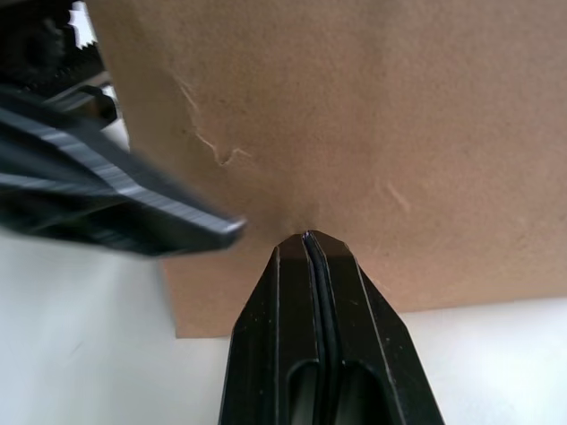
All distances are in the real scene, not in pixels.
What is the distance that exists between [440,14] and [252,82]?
38 mm

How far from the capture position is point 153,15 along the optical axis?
0.219 ft

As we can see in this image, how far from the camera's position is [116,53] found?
0.231 ft

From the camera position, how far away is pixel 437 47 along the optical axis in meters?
0.070

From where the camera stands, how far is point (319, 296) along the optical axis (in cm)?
6.7

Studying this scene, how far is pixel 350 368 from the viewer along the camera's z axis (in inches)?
2.23

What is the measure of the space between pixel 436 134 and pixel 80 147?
7.6cm

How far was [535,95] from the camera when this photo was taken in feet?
0.252

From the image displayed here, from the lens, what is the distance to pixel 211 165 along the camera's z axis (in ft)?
0.279

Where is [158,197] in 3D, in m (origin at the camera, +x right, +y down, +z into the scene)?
(-0.025, -0.003, 0.070)

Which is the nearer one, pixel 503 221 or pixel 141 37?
pixel 141 37

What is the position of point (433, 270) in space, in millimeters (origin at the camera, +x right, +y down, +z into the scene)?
(47, 18, 111)

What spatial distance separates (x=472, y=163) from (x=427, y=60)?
0.096ft

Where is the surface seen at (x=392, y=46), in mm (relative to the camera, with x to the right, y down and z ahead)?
(22, -33, 69)

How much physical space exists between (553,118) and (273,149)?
0.064 meters

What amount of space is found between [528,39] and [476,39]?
1.1 centimetres

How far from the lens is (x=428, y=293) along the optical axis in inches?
4.72

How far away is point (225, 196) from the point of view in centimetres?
9.1

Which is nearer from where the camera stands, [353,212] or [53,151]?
[53,151]

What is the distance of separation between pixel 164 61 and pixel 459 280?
10.7 cm
